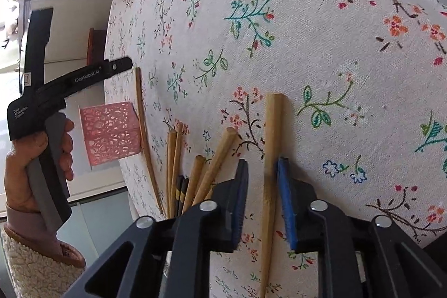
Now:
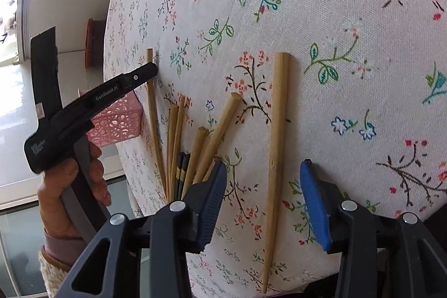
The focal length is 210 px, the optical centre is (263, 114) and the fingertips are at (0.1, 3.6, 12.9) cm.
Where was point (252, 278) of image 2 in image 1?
[249, 294]
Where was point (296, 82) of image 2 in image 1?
[289, 123]
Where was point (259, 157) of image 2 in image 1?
[254, 190]
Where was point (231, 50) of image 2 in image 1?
[226, 84]
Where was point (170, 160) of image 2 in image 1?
[170, 181]
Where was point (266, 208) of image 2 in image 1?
[261, 236]
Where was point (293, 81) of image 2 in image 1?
[287, 122]
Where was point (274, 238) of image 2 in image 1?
[270, 262]
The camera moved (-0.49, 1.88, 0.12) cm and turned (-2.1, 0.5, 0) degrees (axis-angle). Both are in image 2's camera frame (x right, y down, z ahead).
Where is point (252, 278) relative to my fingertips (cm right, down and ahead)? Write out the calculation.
In image 1: (249, 294)
Lens distortion: too large to triangulate
Depth by eye ≈ 18.9 cm
Right of the camera ≈ -1.4 cm
Down from the camera ≈ 19.0 cm
From the fingertips = (right, down, depth) - fingertips = (-1.4, 19.0, 18.9) - (0.1, 3.6, 12.9) = (-1.5, 15.4, 6.0) cm
Between the fingers? no
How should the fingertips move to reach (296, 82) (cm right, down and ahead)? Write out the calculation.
In image 1: (289, 123)
Lens distortion: small
Without the rotation = (289, 123) rotated by (2.1, -0.5, 0) degrees = (287, 115)
Parallax in y = 115 - 82 = 33 px
Pixels from centre = 115 - 114 = 1 px
Depth = (focal length · move down - pixels from centre · move ahead) / parallax = (210 · 1.88 - 1 · 0.12) / 33 = (394.8 - 0.12) / 33 = 394.68 / 33 = 12.0 cm
Right of the camera = (x - centre x) · depth / focal length = (296 - 263) · 12.0 / 210 = 1.9 cm
Down from the camera = (y - centre y) · depth / focal length = (82 - 114) · 12.0 / 210 = -1.8 cm
From the fingertips = (right, down, depth) - fingertips = (1.9, -1.8, 12.0) - (0.1, 3.6, 12.9) = (1.8, -5.4, -0.9) cm
Between the fingers? no
